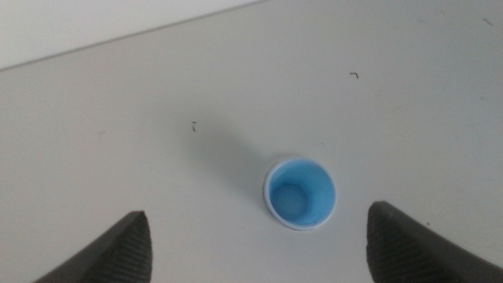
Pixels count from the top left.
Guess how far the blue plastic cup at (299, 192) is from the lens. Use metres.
0.44 meters.

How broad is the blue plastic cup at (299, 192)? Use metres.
Best guess: 0.08 meters.

